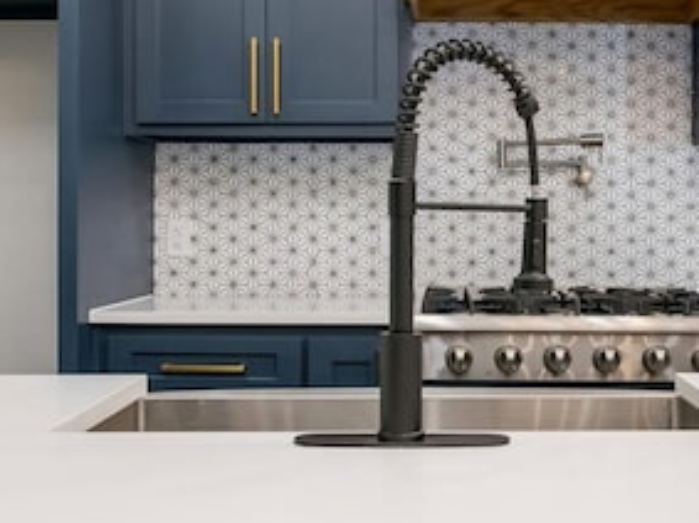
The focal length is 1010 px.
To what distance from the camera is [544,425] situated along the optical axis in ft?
5.18

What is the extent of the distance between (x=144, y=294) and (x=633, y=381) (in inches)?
62.3

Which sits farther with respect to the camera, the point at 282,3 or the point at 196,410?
the point at 282,3

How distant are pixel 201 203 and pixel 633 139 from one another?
1.42m

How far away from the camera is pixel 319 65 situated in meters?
2.93

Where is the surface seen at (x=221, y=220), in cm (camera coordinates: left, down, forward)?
(41, -14, 334)

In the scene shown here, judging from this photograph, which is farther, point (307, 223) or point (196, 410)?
point (307, 223)

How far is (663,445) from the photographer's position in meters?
1.10

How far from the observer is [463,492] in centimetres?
94

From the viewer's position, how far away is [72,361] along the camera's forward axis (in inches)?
107

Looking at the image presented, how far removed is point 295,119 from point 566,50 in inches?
37.0

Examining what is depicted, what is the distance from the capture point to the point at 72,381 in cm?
163

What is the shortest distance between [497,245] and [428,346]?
0.73m

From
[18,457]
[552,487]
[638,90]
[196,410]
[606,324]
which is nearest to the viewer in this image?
[552,487]

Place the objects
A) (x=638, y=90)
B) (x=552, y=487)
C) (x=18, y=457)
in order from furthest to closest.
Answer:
(x=638, y=90) > (x=18, y=457) > (x=552, y=487)

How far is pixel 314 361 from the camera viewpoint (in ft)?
8.97

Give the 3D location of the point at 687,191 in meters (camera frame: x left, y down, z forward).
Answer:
(-1.10, -0.23, 3.19)

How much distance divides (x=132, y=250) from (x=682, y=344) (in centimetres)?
165

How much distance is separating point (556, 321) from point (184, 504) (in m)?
1.81

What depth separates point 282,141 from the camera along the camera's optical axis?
319 cm

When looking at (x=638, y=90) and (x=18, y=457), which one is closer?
(x=18, y=457)

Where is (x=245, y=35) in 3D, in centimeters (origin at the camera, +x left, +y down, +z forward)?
(30, -66, 294)

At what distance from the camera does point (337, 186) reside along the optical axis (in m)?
3.30
